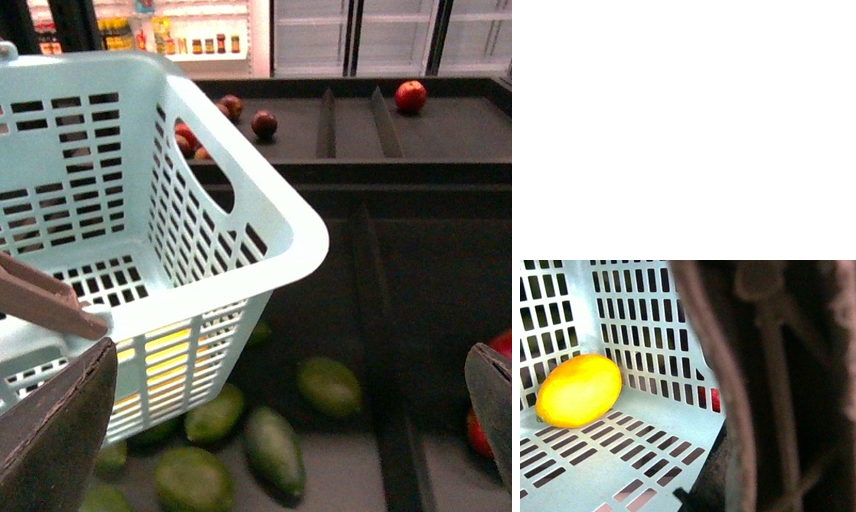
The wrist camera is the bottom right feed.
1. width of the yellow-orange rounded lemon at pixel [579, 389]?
About 8.9 centimeters
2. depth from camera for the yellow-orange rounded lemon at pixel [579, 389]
About 29.6 centimeters
